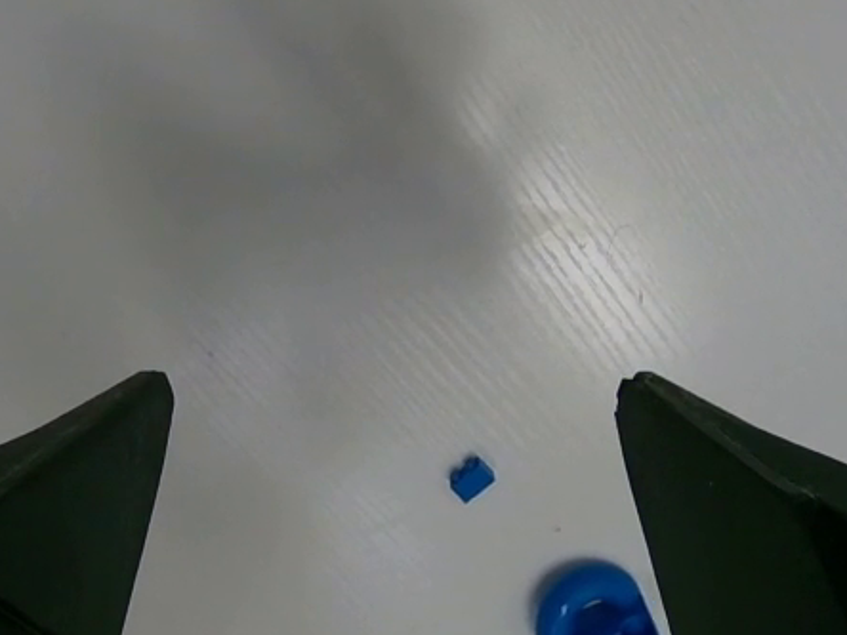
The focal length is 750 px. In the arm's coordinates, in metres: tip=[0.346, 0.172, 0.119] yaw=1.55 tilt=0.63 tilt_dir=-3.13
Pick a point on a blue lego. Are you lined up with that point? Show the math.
Blue lego: pixel (594, 620)
Going straight down, the gripper lands at: (405, 253)
Error right in the image ≈ 0.076 m
Error up in the image ≈ -0.152 m
Image right, in the arm's axes = (cos(yaw), sin(yaw)) = (cos(1.55), sin(1.55)) = (0.021, 1.000)
Image up, in the arm's axes = (-sin(yaw), cos(yaw)) = (-1.000, 0.021)
Move = error right × image right + error up × image up = 0.076 × (0.021, 1.000) + (-0.152) × (-1.000, 0.021) = (0.154, 0.073) m
Goal = tip + move = (0.346, 0.172) + (0.154, 0.073) = (0.500, 0.245) m
Length of the move = √(0.154² + 0.073²) = 0.170 m
Lined up (within 0.02 m)? 0.170 ≥ 0.02, so no
